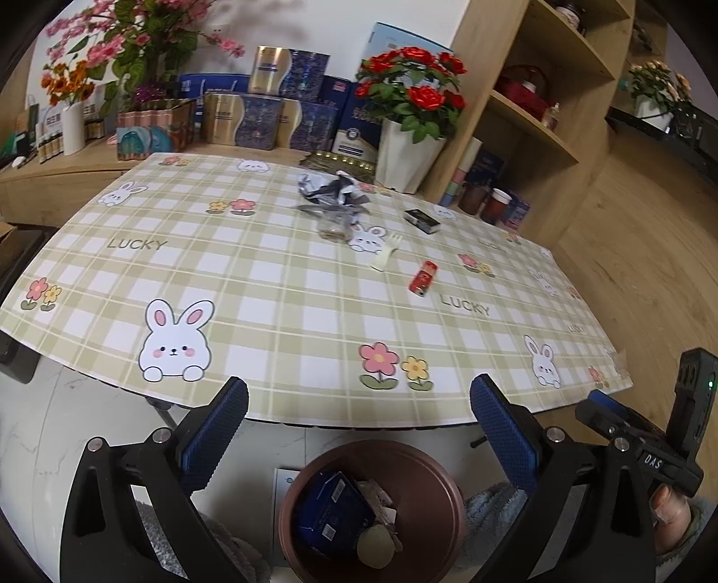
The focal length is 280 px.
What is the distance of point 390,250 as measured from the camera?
1.352ft

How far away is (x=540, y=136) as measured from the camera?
62.6cm

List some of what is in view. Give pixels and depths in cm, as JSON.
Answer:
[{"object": "bin", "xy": [431, 476], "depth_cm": 34.6}, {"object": "tabletop", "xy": [278, 314], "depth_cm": 26.9}, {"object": "red wrapper", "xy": [423, 277], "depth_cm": 37.6}]

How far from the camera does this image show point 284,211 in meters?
0.412

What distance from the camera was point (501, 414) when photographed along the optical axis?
8.0 cm

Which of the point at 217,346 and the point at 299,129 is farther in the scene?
the point at 299,129

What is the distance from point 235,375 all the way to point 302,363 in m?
0.061

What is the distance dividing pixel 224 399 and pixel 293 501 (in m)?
0.276

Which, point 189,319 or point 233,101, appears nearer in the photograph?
point 189,319

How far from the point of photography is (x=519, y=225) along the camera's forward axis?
0.864m

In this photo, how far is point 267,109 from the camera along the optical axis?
613mm

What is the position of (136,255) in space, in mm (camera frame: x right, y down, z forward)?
(-270, -52, 256)

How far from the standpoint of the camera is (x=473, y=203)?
0.784m

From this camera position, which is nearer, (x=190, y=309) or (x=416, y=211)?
(x=190, y=309)

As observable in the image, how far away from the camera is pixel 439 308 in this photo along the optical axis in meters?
0.355

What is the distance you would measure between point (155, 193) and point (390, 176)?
22.15 inches

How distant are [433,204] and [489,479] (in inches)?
32.74

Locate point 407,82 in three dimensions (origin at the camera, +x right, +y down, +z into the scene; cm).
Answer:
(11.5, -49.5, 48.5)
